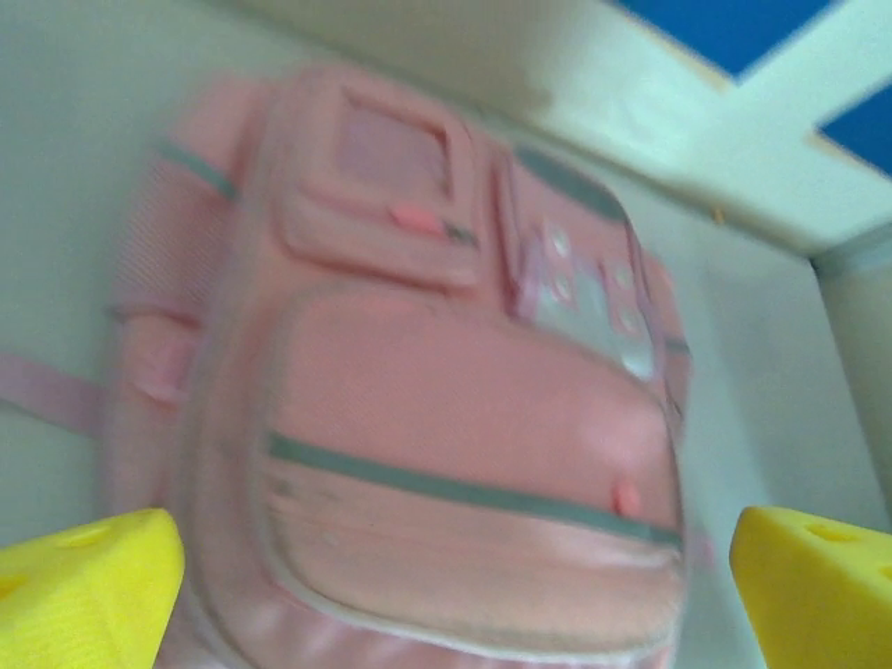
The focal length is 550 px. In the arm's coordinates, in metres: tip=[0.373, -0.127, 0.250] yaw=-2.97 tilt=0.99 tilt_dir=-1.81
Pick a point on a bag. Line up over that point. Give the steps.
Bag: pixel (446, 418)
Spot straight below the gripper: (278, 560)
Gap right in the picture ≈ 0.068 m
Gap up in the picture ≈ 0.060 m
Picture right, in the arm's axes = (cos(yaw), sin(yaw)) = (cos(-2.97), sin(-2.97)) = (-0.985, -0.171)
Picture up, in the arm's axes = (-sin(yaw), cos(yaw)) = (0.171, -0.985)
Move = gap right * picture right + gap up * picture up = 0.068 * (-0.985, -0.171) + 0.060 * (0.171, -0.985) = (-0.057, -0.071) m
Target = tip + move = (0.373, -0.127) + (-0.057, -0.071) = (0.316, -0.198) m
Distance to move = sqrt((-0.057)^2 + (-0.071)^2) = 0.091 m
Lined up to begin with (within 0.02 m)? 0.091 >= 0.02, so no
